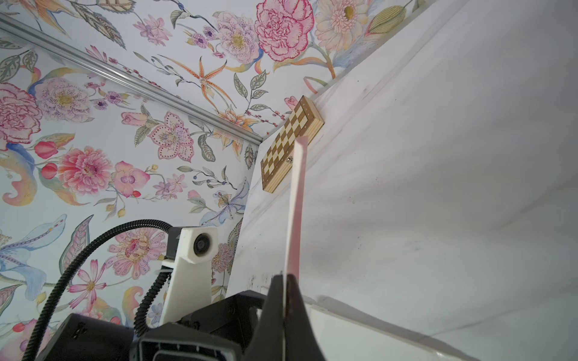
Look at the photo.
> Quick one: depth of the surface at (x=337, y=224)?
approximately 337 millimeters
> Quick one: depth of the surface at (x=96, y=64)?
approximately 624 millimeters
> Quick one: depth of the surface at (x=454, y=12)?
approximately 280 millimeters
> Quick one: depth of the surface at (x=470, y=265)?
approximately 185 millimeters
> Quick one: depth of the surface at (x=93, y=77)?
approximately 634 millimeters
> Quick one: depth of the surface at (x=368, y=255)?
approximately 273 millimeters
